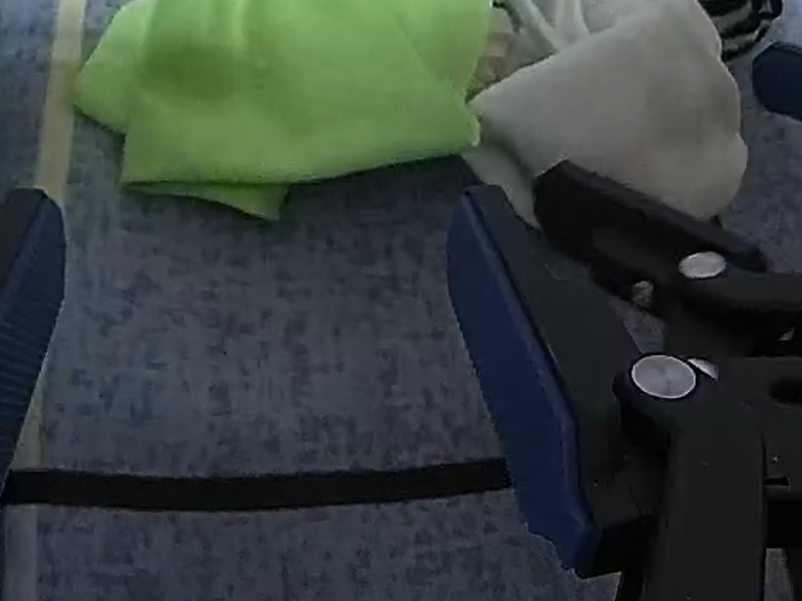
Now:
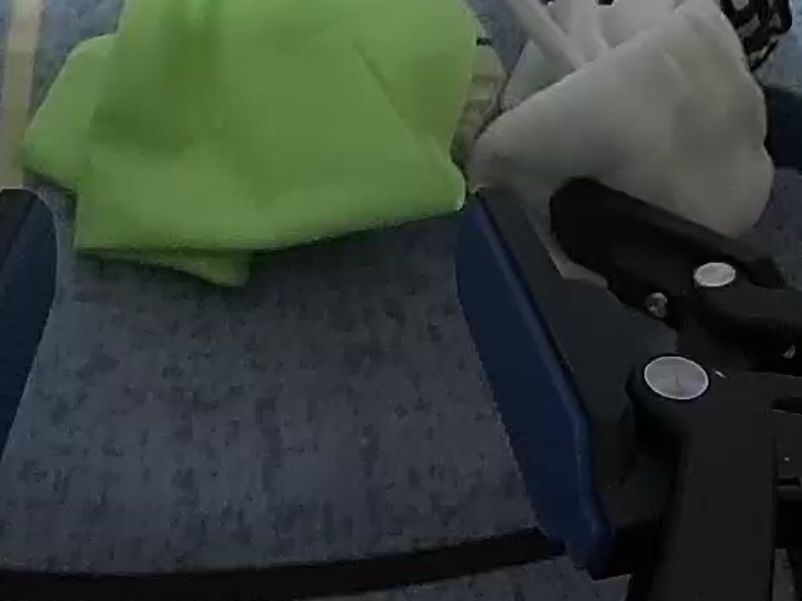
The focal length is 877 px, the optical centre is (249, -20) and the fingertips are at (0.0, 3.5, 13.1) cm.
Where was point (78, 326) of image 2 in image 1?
[122, 252]
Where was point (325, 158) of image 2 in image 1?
[356, 101]
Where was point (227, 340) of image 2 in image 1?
[260, 269]
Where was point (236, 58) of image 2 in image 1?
[275, 13]
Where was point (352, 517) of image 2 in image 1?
[372, 432]
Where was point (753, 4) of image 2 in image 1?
out of view
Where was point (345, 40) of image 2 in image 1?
out of view
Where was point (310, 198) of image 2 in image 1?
[342, 135]
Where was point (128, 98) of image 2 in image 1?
[174, 48]
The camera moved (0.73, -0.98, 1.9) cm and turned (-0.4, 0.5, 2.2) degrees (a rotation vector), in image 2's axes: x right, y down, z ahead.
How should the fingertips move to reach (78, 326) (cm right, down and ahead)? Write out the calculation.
In image 1: (122, 252)
Lens distortion: too large to triangulate
Estimated depth ≈ 15.7 cm
Right of the camera ≈ -3.3 cm
Down from the camera ≈ 6.6 cm
Offset = (right, down, depth) - fingertips = (-3.3, 6.6, 15.7) - (0.0, 3.5, 13.1) = (-3.3, 3.1, 2.6) cm
Between the fingers? no
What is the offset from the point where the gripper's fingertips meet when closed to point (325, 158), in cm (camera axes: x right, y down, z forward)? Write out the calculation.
In image 1: (356, 101)
Lens distortion: small
Corrected for the turn = (356, 101) rotated by (0.4, -0.5, -2.2) degrees = (353, 91)
Parallax in y = 91 - 158 = -67 px
Pixels from centre = 91 - (-20) = 111 px
Depth = (focal length · move down - pixels from centre · move ahead) / parallax = (877 · (-0.98) - 111 · 1.9) / (-67) = (-859.46 - 210.9) / (-67) = -1070.36 / (-67) = 16.0 cm
Right of the camera = (x - centre x) · depth / focal length = (325 - 249) · 16.0 / 877 = 1.4 cm
Down from the camera = (y - centre y) · depth / focal length = (158 - (-20)) · 16.0 / 877 = 3.2 cm
Offset = (right, down, depth) - fingertips = (1.4, 3.2, 16.0) - (0.0, 3.5, 13.1) = (1.4, -0.3, 2.9) cm
Between the fingers? no
